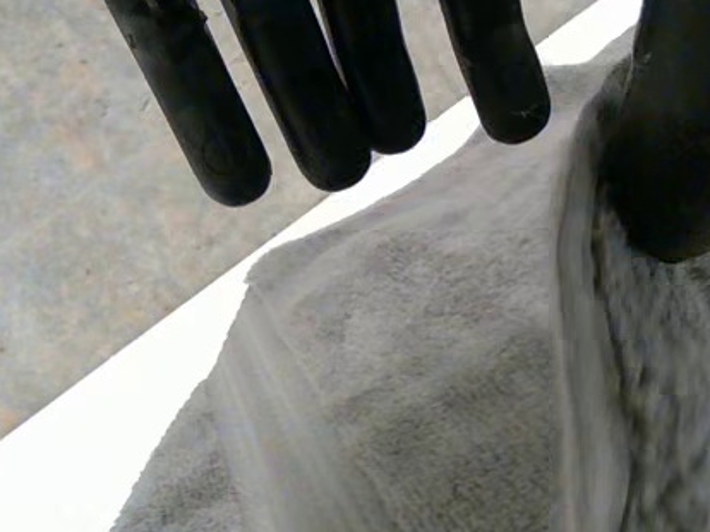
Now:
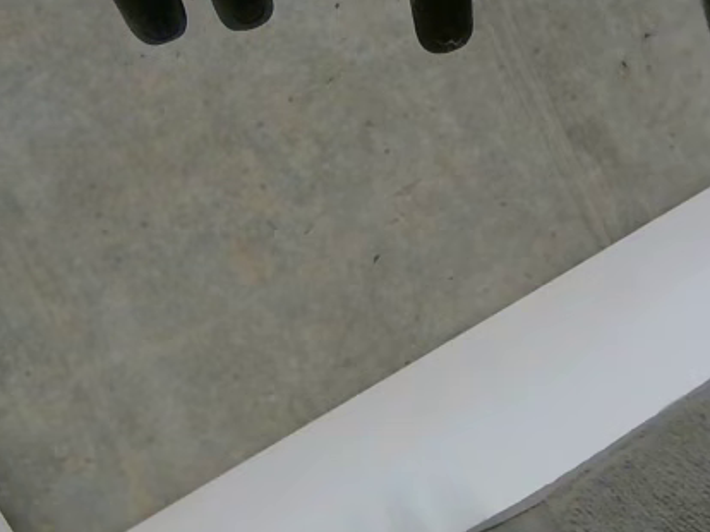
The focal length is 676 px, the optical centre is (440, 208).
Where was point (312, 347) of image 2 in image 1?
[169, 230]
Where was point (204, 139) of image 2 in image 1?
[2, 12]
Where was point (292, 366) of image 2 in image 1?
[149, 252]
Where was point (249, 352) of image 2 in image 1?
[98, 244]
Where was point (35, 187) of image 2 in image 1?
out of view
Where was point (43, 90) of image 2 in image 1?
out of view
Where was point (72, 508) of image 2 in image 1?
out of view
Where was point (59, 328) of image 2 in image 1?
out of view
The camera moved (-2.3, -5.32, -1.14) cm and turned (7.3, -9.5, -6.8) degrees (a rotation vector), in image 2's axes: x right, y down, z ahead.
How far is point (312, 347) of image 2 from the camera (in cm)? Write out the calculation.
Match in image 1: (169, 230)
Lens distortion: small
With the camera's turn undone = (169, 230) rotated by (-7.3, 9.5, 6.8) degrees = (284, 289)
Parallax in y = 289 − 347 = -58 px
Pixels from centre = 289 − 208 = 81 px
Depth = (focal length × move down − pixels from centre × move ahead) / parallax = (676 × (-5.32) − 81 × (-1.14)) / (-58) = (-3596.32 − (-92.34)) / (-58) = -3503.98 / (-58) = 60.4 cm
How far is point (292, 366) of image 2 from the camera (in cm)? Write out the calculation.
Match in image 1: (149, 252)
Lens distortion: small
With the camera's turn undone = (149, 252) rotated by (-7.3, 9.5, 6.8) degrees = (263, 308)
Parallax in y = 308 − 366 = -58 px
Pixels from centre = 308 − 208 = 100 px
Depth = (focal length × move down − pixels from centre × move ahead) / parallax = (676 × (-5.32) − 100 × (-1.14)) / (-58) = (-3596.32 − (-114)) / (-58) = -3482.32 / (-58) = 60.0 cm
